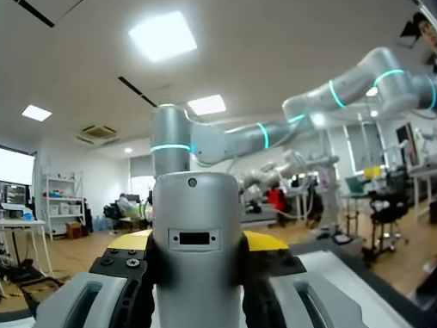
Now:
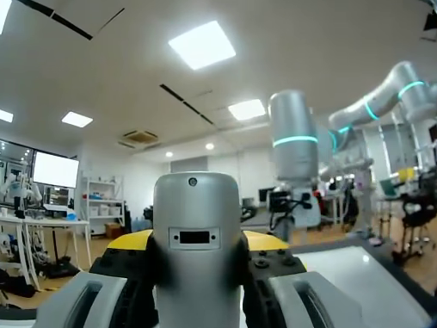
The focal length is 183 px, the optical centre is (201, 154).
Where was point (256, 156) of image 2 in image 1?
hidden
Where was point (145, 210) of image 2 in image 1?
[105, 208]
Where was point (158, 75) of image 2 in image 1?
[117, 67]
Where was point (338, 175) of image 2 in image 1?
[301, 172]
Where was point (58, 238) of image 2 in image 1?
[17, 240]
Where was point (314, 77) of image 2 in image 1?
[278, 75]
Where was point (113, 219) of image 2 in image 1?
[74, 218]
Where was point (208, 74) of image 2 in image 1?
[168, 67]
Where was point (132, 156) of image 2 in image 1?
[90, 152]
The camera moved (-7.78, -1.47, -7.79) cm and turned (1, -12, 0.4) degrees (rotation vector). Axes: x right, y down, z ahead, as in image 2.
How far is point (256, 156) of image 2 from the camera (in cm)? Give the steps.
In image 1: hidden, so can't triangulate
Estimated depth: about 495.2 cm
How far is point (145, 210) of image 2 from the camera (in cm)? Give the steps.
In image 1: (105, 208)
Lens distortion: too large to triangulate
Estimated depth: about 494.2 cm
